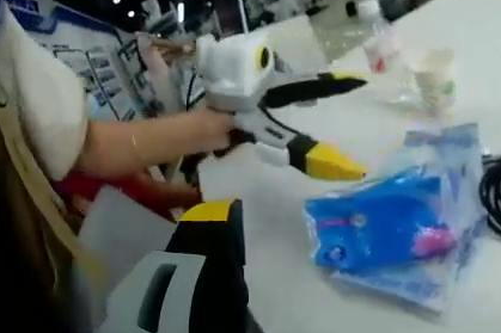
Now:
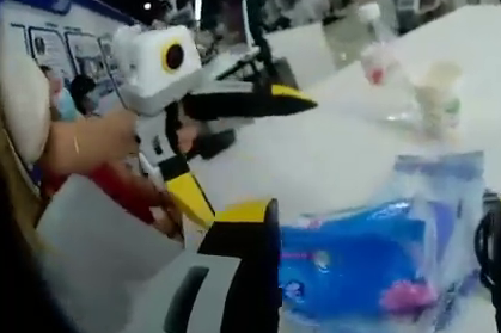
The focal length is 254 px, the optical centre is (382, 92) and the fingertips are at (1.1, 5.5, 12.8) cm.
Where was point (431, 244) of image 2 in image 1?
[447, 196]
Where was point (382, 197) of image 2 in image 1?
[396, 167]
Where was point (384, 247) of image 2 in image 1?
[408, 204]
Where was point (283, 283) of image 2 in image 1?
[327, 249]
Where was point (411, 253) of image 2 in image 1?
[432, 206]
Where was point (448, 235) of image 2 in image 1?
[458, 190]
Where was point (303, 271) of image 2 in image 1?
[342, 235]
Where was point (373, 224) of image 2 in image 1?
[397, 187]
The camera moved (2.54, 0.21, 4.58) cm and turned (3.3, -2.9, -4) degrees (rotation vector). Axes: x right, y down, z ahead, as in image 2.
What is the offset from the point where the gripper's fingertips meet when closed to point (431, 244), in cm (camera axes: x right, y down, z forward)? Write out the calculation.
Same point in image 1: (447, 196)
Lens distortion: too large to triangulate
Depth ≈ 14.4 cm
Right of the camera ≈ 3.2 cm
Down from the camera ≈ 10.1 cm
Offset = (right, down, depth) - fingertips = (3.2, 10.1, 14.4) - (1.1, 5.5, 12.8) = (2.1, 4.6, 1.6) cm
If I closed now, would that point be between the fingertips? no
